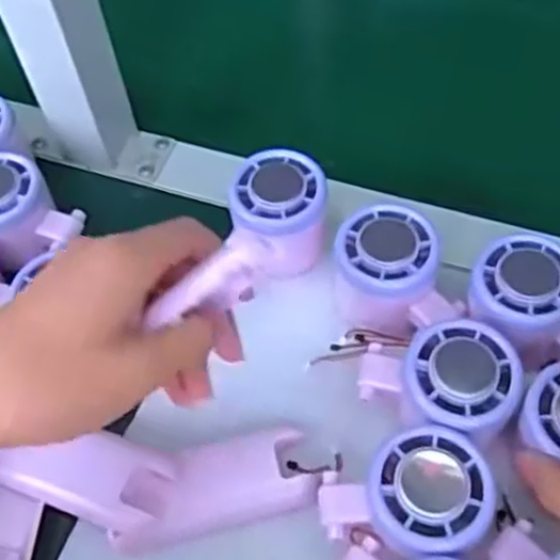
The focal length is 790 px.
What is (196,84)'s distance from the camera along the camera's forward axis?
890 millimetres

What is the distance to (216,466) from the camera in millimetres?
401

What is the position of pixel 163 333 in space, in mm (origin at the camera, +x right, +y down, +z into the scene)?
(-47, 21, 320)

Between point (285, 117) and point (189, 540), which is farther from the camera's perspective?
point (285, 117)

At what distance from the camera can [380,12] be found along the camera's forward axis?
90.9 centimetres

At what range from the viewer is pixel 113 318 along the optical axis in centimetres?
30.9

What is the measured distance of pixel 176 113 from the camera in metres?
0.89

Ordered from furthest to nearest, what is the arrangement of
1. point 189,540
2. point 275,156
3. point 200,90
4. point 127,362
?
1. point 200,90
2. point 275,156
3. point 189,540
4. point 127,362

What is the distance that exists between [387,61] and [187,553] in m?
0.69

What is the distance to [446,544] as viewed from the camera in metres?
0.34

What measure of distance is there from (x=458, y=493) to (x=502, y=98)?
68.5 centimetres

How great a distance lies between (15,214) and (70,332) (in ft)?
0.63

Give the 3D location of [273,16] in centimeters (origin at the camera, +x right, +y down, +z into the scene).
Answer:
(-0.7, -30.2, 89.0)

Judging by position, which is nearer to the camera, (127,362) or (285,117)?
(127,362)

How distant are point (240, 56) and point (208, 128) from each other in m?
0.09

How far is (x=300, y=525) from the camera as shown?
0.39 meters

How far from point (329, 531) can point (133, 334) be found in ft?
0.45

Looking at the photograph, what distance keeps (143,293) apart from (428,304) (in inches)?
6.61

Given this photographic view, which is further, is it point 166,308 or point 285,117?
point 285,117

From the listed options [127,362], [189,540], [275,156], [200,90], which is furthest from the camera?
[200,90]

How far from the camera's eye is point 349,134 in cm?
96.6

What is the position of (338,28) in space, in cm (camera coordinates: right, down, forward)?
(6.9, -29.5, 91.3)

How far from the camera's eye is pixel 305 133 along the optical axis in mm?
954
